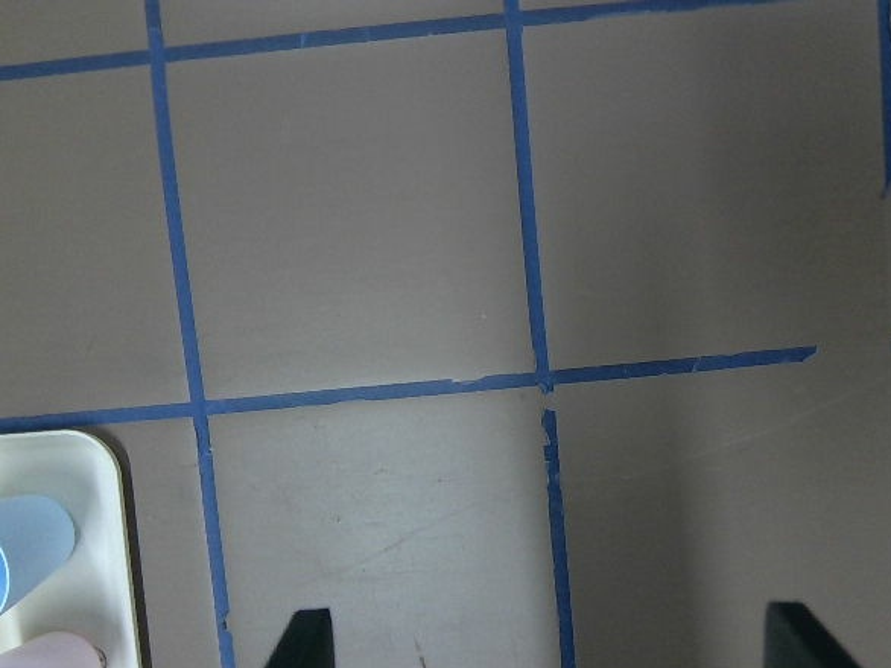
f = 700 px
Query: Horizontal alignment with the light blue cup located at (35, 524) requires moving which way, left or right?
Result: left
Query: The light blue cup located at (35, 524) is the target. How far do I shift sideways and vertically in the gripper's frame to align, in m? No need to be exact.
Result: left: 0.31 m and down: 0.08 m
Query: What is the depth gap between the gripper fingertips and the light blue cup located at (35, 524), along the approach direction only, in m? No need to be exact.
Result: 0.29 m
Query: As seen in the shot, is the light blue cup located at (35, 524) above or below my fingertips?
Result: above
